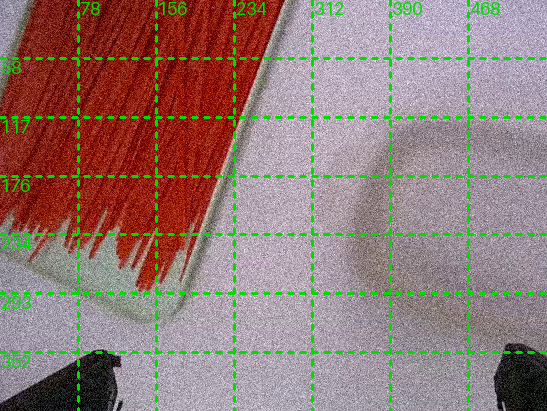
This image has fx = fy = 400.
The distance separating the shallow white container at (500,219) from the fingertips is 236 millimetres.
